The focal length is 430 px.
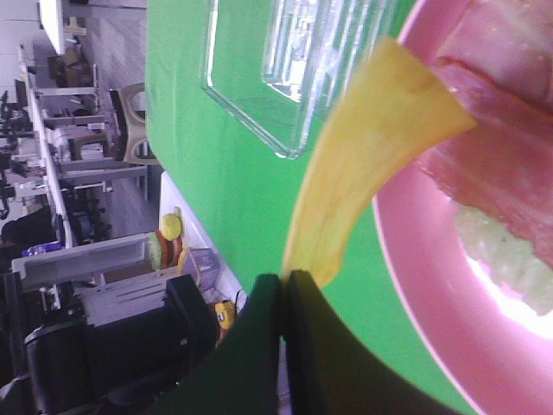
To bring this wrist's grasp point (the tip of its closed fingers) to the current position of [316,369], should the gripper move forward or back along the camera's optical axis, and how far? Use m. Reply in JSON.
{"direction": "back", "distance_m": 0.048}

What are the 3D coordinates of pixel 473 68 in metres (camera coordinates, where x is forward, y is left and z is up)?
(0.156, -0.071, 0.044)

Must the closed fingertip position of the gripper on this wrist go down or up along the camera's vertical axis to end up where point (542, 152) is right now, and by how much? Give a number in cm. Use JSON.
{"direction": "up", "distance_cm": 4.4}

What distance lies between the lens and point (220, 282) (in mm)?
1060

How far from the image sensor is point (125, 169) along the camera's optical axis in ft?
11.53

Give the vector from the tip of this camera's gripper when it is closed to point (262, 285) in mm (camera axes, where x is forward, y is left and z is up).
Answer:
(-13, 4, 8)

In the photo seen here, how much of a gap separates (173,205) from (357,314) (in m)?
1.09

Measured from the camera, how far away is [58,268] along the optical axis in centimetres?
134.2

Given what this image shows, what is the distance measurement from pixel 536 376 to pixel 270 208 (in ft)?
0.75

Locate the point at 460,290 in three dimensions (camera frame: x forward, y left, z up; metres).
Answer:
(0.194, -0.082, -0.044)

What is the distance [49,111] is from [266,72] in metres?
4.43

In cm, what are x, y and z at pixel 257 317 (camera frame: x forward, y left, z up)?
(9.2, 0.4, -2.7)

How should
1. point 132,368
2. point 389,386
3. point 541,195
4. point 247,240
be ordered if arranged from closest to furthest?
point 389,386 < point 541,195 < point 247,240 < point 132,368

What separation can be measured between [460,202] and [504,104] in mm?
41

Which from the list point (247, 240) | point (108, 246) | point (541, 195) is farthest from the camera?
point (108, 246)

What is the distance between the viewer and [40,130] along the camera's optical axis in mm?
3535

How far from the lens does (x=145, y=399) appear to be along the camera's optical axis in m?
0.47

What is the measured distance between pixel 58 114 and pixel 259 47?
4.42 metres

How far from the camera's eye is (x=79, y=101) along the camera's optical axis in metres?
4.28

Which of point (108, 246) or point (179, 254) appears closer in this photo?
point (179, 254)

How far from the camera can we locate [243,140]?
15.44 inches

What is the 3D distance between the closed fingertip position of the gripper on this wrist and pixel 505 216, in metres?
0.09

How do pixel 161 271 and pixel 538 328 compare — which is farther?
pixel 161 271

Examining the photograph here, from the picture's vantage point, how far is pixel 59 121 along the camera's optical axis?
385.1 centimetres

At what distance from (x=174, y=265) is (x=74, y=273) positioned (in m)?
0.35

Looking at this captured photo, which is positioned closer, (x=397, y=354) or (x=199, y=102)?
(x=397, y=354)

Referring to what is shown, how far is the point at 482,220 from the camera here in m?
0.16
